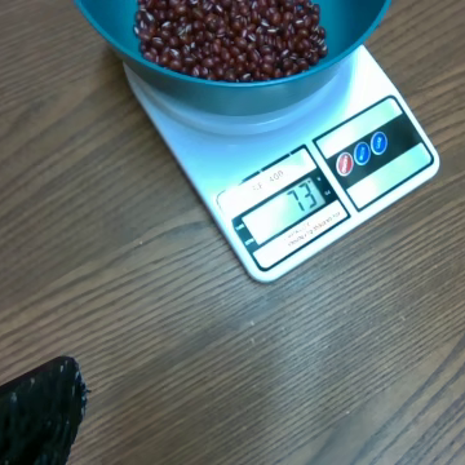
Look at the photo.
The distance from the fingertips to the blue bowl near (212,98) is 15.6 cm.
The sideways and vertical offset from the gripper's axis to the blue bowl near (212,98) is 3.8 cm left and 4.1 cm up.
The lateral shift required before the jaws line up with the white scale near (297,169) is 0.5 cm right.
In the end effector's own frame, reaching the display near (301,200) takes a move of 0.7 cm right, 2.6 cm down and 17.7 cm forward.
